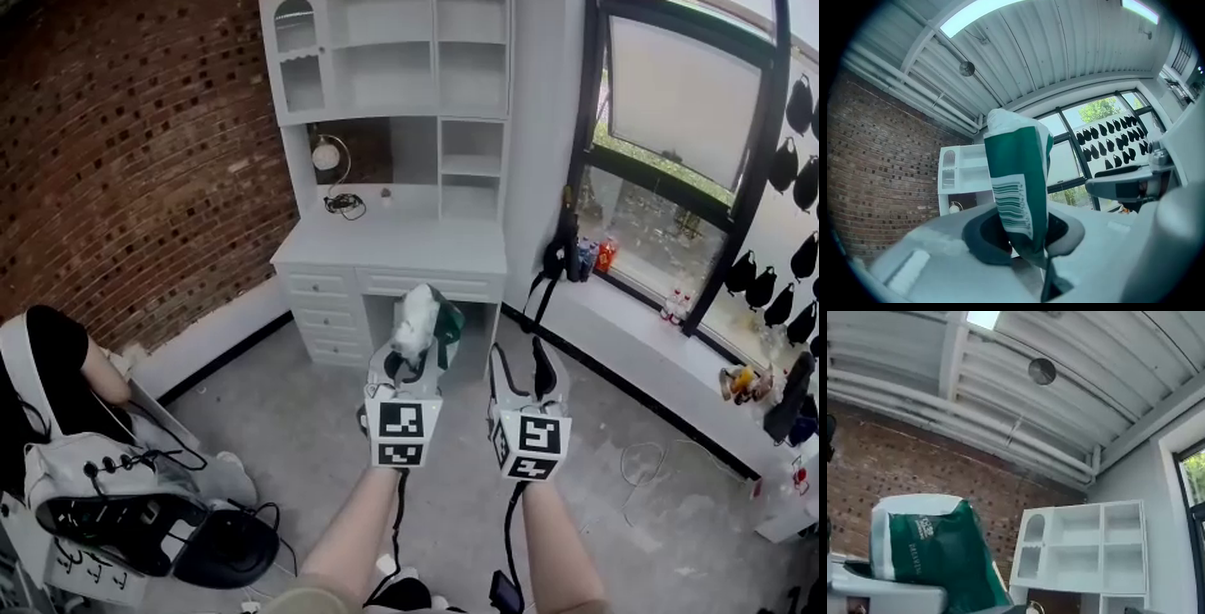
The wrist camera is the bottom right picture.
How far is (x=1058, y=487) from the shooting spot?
7.036ft

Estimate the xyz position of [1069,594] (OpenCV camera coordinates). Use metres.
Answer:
(0.460, 1.279, 1.424)

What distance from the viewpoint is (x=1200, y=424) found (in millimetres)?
1075

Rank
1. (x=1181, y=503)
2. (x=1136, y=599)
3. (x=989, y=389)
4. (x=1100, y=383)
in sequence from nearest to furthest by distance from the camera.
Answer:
(x=1136, y=599)
(x=1181, y=503)
(x=1100, y=383)
(x=989, y=389)

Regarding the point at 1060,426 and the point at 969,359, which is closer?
the point at 969,359

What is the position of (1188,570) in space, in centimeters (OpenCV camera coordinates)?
(106.9, 63.3, 67.4)

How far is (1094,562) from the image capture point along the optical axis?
44.57 inches

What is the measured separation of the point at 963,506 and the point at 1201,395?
179.0 centimetres

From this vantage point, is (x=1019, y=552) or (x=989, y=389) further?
(x=989, y=389)

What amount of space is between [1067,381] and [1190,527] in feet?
5.317

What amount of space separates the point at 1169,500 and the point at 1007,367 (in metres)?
1.741

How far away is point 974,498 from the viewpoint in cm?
176.6

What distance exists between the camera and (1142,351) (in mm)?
1198

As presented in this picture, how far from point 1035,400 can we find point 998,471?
80.3cm

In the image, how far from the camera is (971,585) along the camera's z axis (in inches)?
6.01

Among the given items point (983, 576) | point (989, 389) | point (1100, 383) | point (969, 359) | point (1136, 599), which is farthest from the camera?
point (989, 389)

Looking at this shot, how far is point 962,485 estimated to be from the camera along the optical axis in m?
1.812

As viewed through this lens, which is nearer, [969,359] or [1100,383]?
[1100,383]

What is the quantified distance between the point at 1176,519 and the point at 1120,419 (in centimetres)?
117.4

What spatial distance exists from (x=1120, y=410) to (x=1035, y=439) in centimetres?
87.0

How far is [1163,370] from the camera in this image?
1211 mm

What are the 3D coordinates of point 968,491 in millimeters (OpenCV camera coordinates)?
(-454, 261, 1794)

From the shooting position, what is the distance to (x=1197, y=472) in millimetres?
1127
